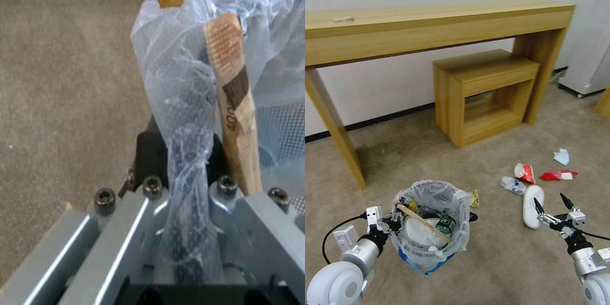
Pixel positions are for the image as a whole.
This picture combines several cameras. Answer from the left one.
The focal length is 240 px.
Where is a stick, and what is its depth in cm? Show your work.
Location: (236, 110)
Edge pixels: (219, 106), (253, 101)
Size in pixels = √((253 − 219)² + (106 − 101)²) = 34 px
Physical size ≈ 1.3 cm
Distance from the camera = focal length × physical size / size in pixels = 240 × 1.3 / 34 = 9.2 cm
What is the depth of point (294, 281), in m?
0.064
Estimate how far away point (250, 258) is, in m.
0.083
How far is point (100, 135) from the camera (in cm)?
50.9
